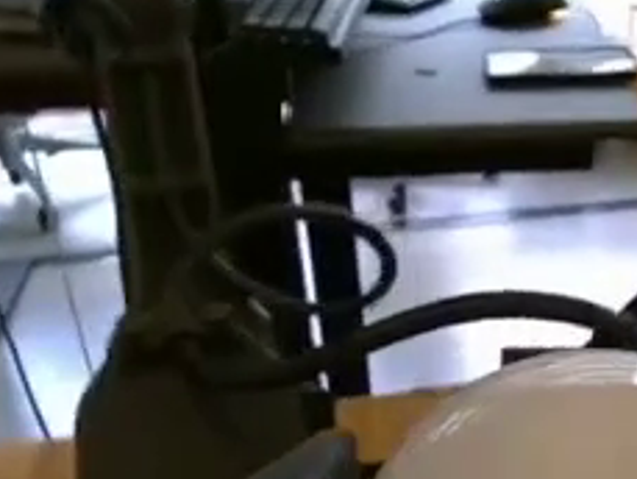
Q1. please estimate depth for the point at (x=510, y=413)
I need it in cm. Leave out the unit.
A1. 9.3

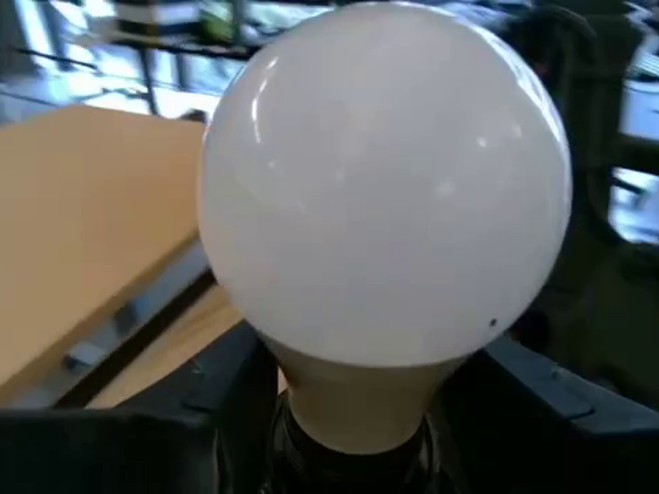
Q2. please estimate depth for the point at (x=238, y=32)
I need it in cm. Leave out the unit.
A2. 190.7

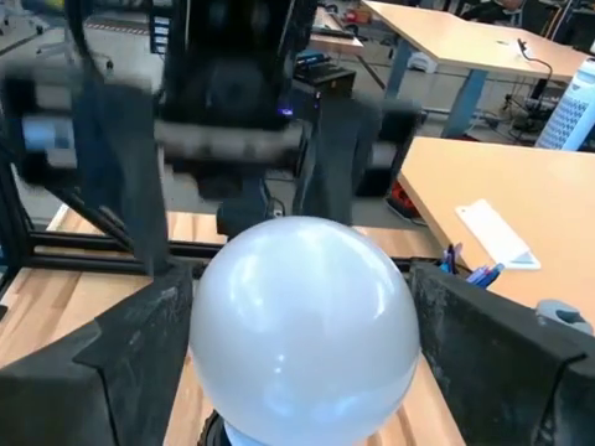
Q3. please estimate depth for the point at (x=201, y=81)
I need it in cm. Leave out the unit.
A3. 15.3

